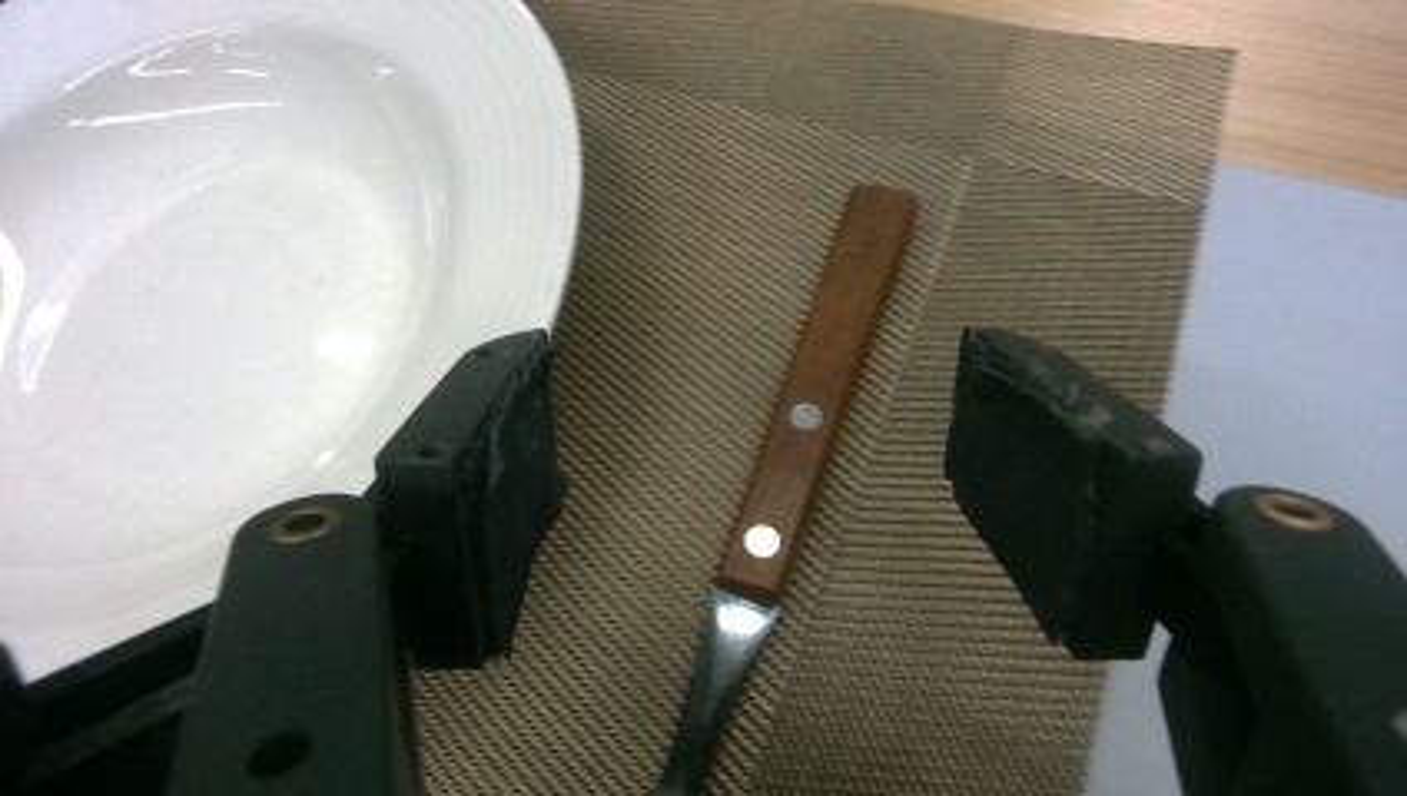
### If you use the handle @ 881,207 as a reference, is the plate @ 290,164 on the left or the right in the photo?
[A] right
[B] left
B

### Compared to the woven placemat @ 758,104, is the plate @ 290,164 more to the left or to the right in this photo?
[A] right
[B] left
B

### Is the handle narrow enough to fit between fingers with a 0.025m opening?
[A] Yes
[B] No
A

